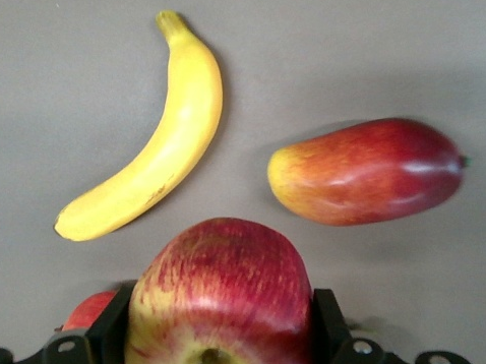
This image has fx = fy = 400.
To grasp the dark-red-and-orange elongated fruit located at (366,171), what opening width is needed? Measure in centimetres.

Something like 6.2 centimetres.

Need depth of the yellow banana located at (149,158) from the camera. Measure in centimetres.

It's 26.9 centimetres away.

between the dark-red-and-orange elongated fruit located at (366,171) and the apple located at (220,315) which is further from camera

The dark-red-and-orange elongated fruit is further.

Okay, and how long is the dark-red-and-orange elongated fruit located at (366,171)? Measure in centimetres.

Best guess, 11.3 centimetres.

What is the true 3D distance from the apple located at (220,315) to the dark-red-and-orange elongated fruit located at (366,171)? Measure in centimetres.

~14.0 centimetres

